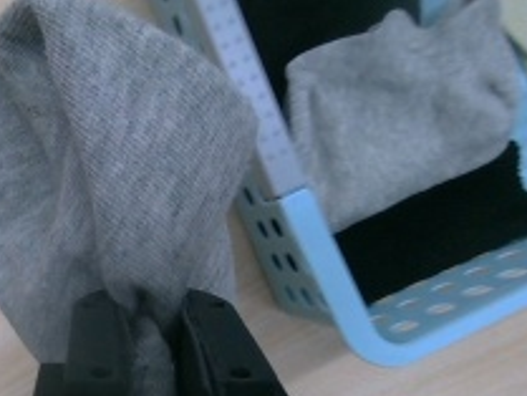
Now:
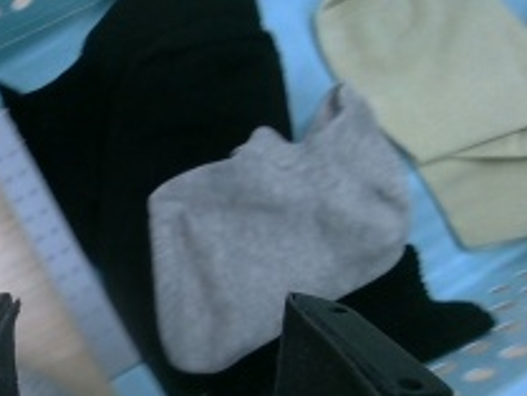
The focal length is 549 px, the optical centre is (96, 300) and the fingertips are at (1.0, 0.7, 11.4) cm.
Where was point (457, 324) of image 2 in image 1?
out of view
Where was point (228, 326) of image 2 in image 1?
[345, 193]
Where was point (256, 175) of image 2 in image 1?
[392, 51]
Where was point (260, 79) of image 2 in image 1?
out of view
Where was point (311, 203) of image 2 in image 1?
[432, 87]
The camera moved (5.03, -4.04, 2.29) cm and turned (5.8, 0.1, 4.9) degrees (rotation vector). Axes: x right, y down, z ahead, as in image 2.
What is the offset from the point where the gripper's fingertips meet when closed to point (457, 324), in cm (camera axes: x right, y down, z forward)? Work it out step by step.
Match in image 1: out of view, so can't triangulate
Depth by eye ≈ 19.9 cm
Right of the camera = (x - centre x) * depth / focal length = (457 - 96) * 19.9 / 549 = 13.1 cm
Down from the camera = (y - centre y) * depth / focal length = (324 - 300) * 19.9 / 549 = 0.9 cm
Offset = (right, down, depth) - fingertips = (13.1, 0.9, 19.9) - (1.0, 0.7, 11.4) = (12.1, 0.2, 8.5) cm
Between the fingers? no
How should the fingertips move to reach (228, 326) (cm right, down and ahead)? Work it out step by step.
Match in image 1: (345, 193)
Lens distortion: small
Without the rotation = (345, 193) rotated by (-5.8, -0.1, -4.9) degrees = (332, 229)
Parallax in x = 332 - 228 = 104 px
Pixels from centre = 332 - 96 = 236 px
Depth = (focal length * move right - pixels from centre * move ahead) / parallax = (549 * 5.03 - 236 * 2.29) / 104 = (2761.47 - 540.44) / 104 = 2221.03 / 104 = 21.4 cm
Right of the camera = (x - centre x) * depth / focal length = (228 - 96) * 21.4 / 549 = 5.1 cm
Down from the camera = (y - centre y) * depth / focal length = (326 - 300) * 21.4 / 549 = 1.0 cm
Offset = (right, down, depth) - fingertips = (5.1, 1.0, 21.4) - (1.0, 0.7, 11.4) = (4.1, 0.3, 10.0) cm
Between the fingers? no
